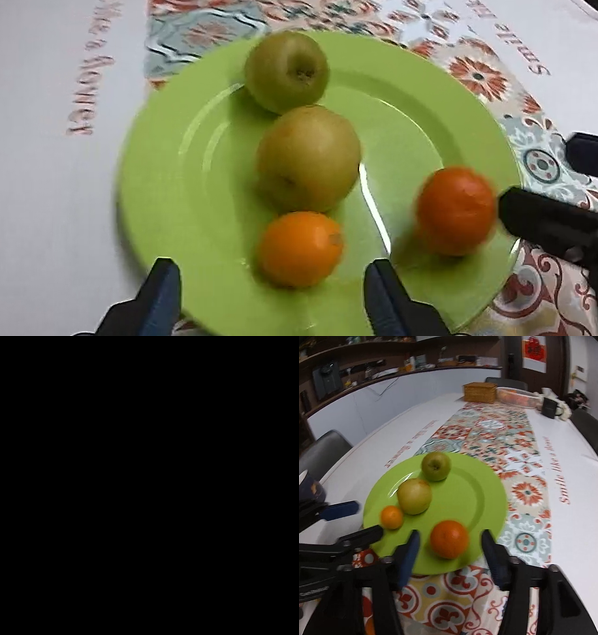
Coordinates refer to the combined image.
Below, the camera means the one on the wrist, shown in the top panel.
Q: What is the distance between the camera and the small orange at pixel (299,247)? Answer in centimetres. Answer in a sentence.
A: The small orange at pixel (299,247) has a depth from the camera of 15.8cm.
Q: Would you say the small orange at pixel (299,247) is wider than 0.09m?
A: no
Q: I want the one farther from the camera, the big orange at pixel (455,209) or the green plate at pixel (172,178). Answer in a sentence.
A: Comparing the big orange at pixel (455,209) with the green plate at pixel (172,178), the object at greater depth is the green plate.
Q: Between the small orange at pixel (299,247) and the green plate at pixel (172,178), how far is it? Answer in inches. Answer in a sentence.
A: Measured point to point, the green plate at pixel (172,178) and the small orange at pixel (299,247) are 3.1in apart.
